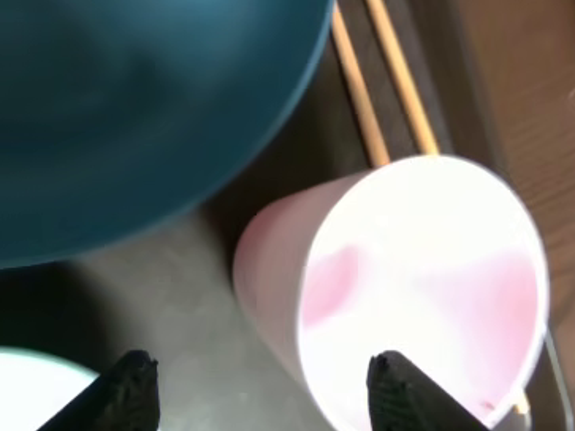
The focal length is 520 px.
Input: up/down in my cam frame to face the large blue plate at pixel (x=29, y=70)
Output: Up.
Input: How much farther forward along the tool axis is the large blue plate than the fingertips? In cm, please. A rough figure will do.
Output: 10 cm.
Input: Test item: indicate whether the large blue plate is located left or right of the gripper.
Output: Left.
